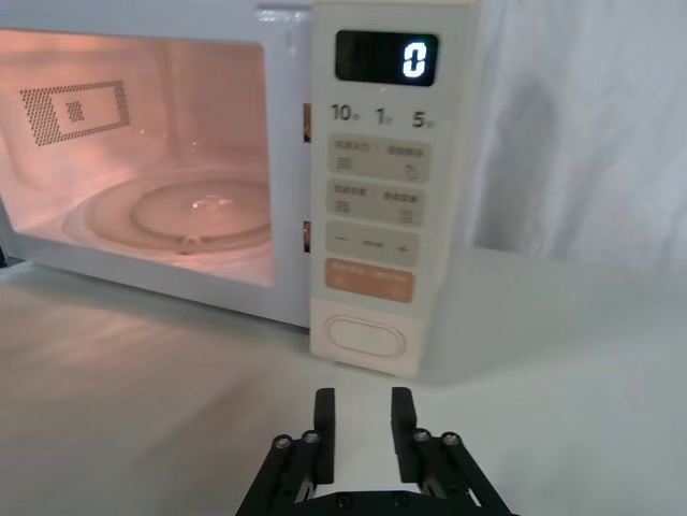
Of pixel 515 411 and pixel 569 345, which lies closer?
pixel 515 411

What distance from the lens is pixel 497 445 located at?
27.4cm

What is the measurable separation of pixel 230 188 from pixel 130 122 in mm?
165

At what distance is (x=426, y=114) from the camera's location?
0.218 m

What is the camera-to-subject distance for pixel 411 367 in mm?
298

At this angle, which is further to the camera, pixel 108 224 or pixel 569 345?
pixel 108 224

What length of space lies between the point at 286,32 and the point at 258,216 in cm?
24.6

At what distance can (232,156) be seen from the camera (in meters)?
0.611

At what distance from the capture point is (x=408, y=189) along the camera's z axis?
23.9 cm

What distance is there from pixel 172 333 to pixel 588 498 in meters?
0.316

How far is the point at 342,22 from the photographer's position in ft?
0.684

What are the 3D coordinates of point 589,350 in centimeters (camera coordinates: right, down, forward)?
(21.1, 7.7, 35.9)

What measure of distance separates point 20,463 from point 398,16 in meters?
0.324

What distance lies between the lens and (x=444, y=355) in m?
0.346

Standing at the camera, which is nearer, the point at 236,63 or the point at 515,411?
the point at 515,411

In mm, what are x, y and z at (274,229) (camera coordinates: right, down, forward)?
(-48, -22, 295)

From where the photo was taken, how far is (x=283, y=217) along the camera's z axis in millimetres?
285
